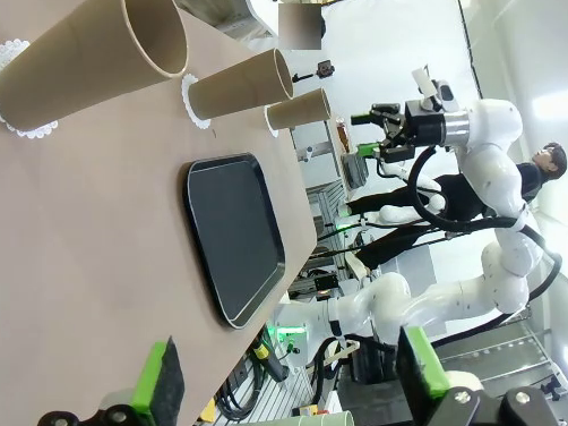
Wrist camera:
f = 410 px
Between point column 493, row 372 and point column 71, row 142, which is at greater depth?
Point column 493, row 372.

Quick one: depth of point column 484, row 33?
3638 mm.

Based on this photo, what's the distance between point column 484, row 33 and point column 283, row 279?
3996 mm.

